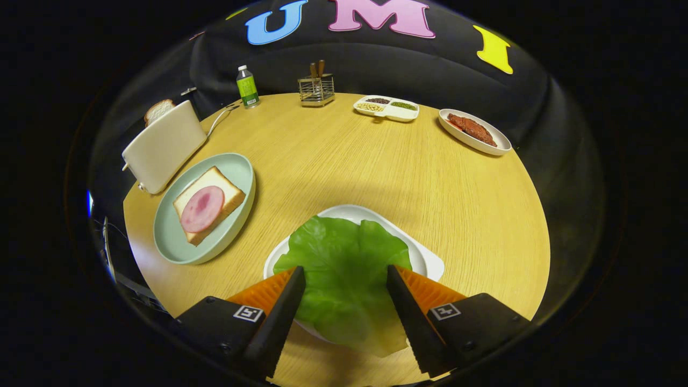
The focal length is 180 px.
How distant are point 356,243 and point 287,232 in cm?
8.2

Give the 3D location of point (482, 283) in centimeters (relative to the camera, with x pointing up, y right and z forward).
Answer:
(-10.8, 15.3, 13.4)

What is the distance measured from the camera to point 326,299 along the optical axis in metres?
0.129

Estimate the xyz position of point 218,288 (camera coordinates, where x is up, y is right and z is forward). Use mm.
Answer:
(-119, -154, 139)

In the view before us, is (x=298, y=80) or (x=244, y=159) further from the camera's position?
(x=298, y=80)

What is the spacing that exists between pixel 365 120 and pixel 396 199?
0.247 meters

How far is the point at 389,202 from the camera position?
0.699ft

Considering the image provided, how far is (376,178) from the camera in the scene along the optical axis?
0.786 ft

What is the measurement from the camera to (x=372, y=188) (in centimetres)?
22.8

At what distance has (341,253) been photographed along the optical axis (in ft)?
0.510

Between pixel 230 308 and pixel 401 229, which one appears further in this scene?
pixel 401 229

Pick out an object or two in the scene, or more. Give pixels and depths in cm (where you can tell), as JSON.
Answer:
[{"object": "white tray", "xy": [424, 257], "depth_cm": 15.4}, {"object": "oval plate", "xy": [497, 142]}, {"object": "green-labelled bottle", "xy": [247, 86], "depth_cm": 39.8}, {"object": "wire utensil holder", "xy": [316, 89]}, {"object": "green lettuce leaf", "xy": [344, 269], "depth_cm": 14.6}, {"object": "white toaster", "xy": [164, 145]}]

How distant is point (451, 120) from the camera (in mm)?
335

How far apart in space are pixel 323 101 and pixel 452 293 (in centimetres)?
51.1

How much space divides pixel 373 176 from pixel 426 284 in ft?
0.579

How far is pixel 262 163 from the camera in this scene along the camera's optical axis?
10.76 inches

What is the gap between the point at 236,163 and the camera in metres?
0.231

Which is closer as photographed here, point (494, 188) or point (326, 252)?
point (326, 252)
